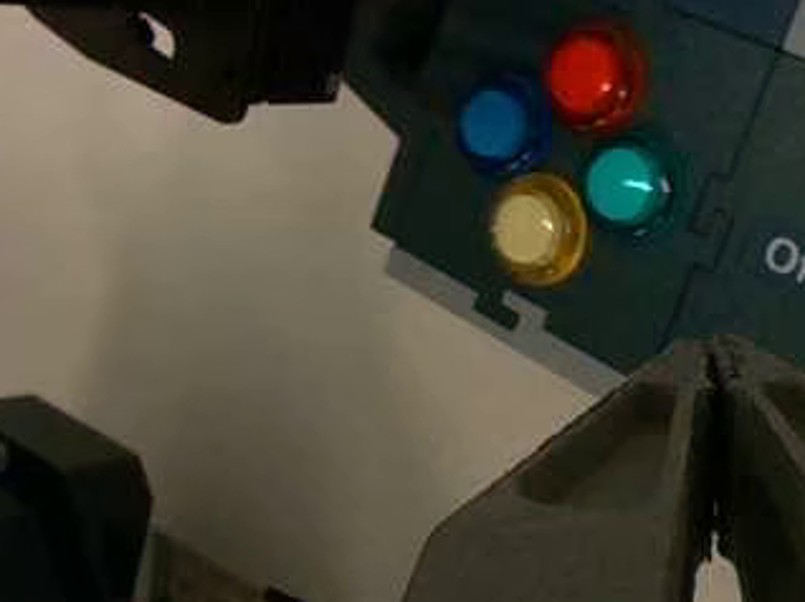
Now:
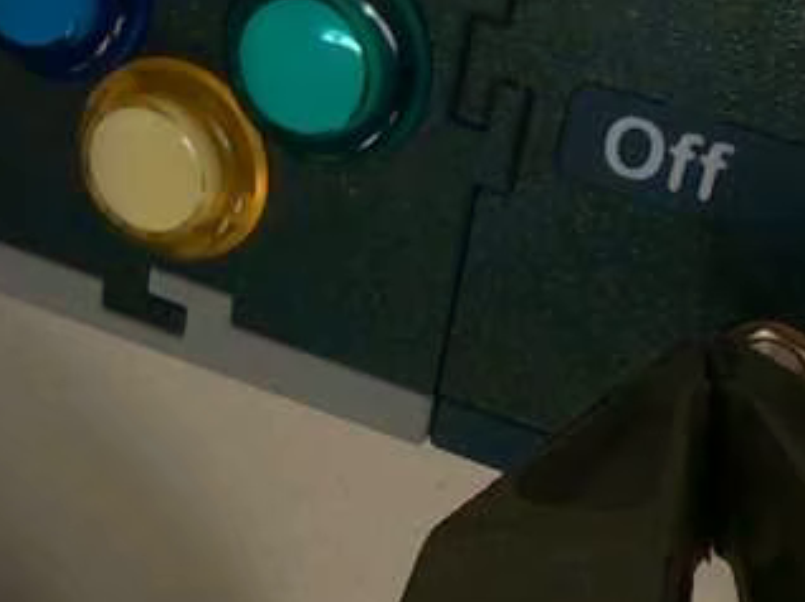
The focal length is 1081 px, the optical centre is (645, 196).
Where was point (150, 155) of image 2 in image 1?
[527, 222]
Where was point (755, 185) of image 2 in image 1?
out of view
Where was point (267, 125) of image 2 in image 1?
[592, 215]
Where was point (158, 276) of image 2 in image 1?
[509, 295]
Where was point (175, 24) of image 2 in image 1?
[558, 156]
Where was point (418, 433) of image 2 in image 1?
hidden
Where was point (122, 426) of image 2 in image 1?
[425, 438]
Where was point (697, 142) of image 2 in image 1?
out of view
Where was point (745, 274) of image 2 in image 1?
out of view
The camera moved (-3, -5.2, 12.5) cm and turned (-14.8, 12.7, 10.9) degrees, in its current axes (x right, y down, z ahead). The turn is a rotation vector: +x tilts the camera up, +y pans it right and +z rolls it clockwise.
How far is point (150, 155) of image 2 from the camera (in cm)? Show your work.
In image 1: (527, 222)
Lens distortion: small
Without the rotation = (527, 222) rotated by (14.8, -12.7, -10.9) degrees = (248, -19)
Parallax in y = -19 - 155 = -174 px
Pixels from centre = -19 - 196 = -215 px
Depth = (focal length * move down - pixels from centre * move ahead) / parallax = (1081 * (-5.2) - (-215) * 12.5) / (-174) = (-5621.2 - (-2687.5)) / (-174) = -2933.7 / (-174) = 16.9 cm
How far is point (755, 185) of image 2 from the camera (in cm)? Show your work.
In image 1: out of view, so can't triangulate
Depth ≈ 15.3 cm
